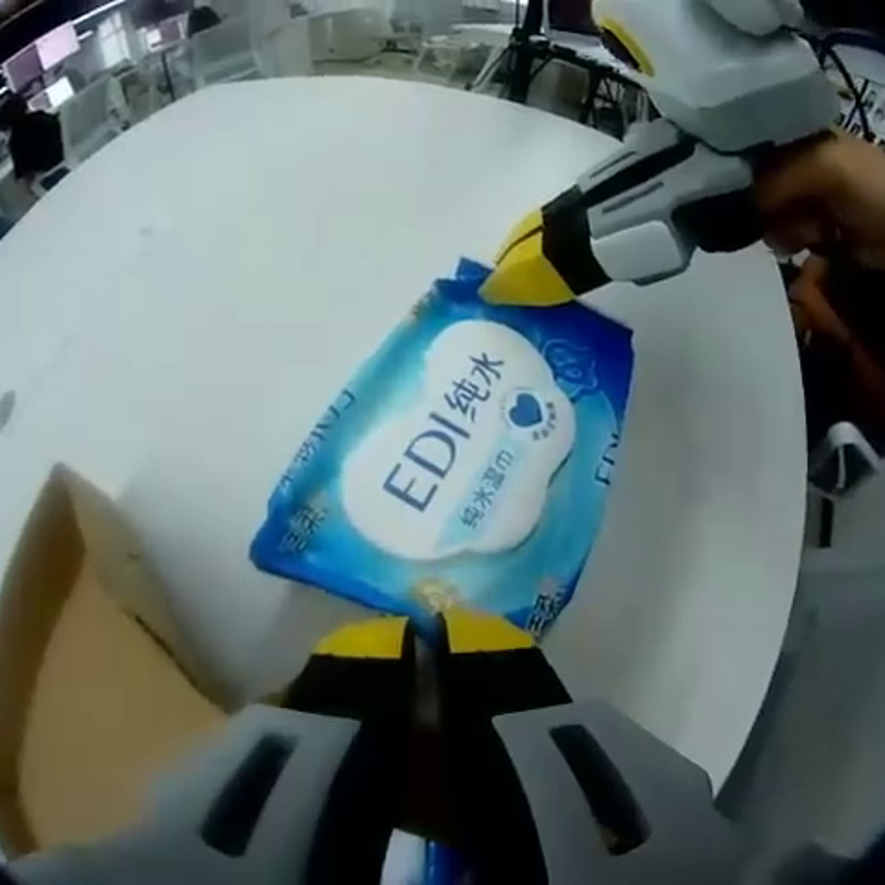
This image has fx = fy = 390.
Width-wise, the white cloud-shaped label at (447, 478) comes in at 2.7 inches.
